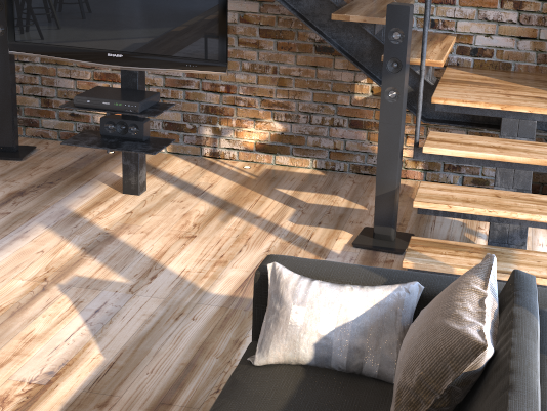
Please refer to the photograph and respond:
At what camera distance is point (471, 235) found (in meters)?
4.71

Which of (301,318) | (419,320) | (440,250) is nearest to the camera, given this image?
(419,320)

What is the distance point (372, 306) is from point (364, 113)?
2991 millimetres

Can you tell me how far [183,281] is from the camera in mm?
4113

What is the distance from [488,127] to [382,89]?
80cm

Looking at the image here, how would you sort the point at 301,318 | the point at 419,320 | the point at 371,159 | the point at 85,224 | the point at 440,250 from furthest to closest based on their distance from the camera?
the point at 371,159, the point at 85,224, the point at 440,250, the point at 301,318, the point at 419,320

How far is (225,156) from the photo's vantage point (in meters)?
5.82

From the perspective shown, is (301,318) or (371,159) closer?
(301,318)

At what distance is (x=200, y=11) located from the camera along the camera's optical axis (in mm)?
4560

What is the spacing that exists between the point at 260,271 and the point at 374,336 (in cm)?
43

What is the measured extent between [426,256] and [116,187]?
207cm

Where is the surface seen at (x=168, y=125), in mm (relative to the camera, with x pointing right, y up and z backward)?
(-663, 510, -5855)

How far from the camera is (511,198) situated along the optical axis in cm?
416

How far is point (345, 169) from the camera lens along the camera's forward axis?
5634mm

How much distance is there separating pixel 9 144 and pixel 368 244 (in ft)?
8.15

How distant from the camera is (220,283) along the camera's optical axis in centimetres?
410

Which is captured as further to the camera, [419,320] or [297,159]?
[297,159]

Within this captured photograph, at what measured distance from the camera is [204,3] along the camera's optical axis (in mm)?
4537

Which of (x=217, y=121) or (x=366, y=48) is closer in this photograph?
(x=366, y=48)

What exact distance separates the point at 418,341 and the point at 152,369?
52.9 inches

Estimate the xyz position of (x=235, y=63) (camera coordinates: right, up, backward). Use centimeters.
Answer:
(-23, 88, -560)

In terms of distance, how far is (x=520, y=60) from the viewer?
513 centimetres

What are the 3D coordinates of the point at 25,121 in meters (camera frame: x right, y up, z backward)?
(-1.62, 0.55, -6.12)
